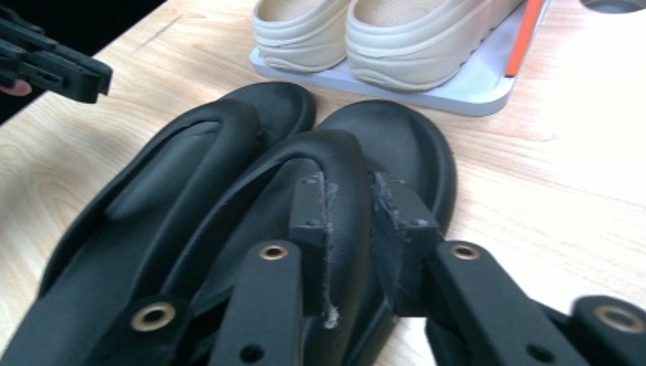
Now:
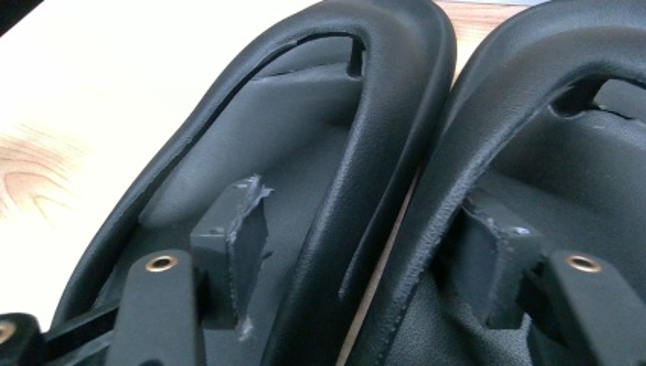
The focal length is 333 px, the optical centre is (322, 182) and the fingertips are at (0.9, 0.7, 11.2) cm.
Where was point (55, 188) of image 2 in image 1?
[69, 195]
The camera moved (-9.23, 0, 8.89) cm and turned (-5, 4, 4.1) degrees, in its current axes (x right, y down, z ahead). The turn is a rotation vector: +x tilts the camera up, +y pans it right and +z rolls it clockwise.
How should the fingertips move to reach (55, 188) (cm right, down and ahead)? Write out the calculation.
Match in image 1: (69, 195)
Lens distortion: small
Without the rotation = (69, 195) rotated by (5, -4, -4.1) degrees = (31, 186)
Shift in x = 31 - 55 = -24 px
Pixels from centre = 31 - 322 = -291 px
Depth = (focal length · move right - pixels from centre · move ahead) / shift = (333 · (-9.23) - (-291) · 8.89) / (-24) = (-3073.59 - (-2586.99)) / (-24) = -486.6 / (-24) = 20.3 cm
Right of the camera ≈ -16.4 cm
Down from the camera ≈ 0.4 cm
From the fingertips = (right, down, depth) - fingertips = (-16.4, 0.4, 20.3) - (0.9, 0.7, 11.2) = (-17.3, -0.3, 9.1) cm
Between the fingers? no
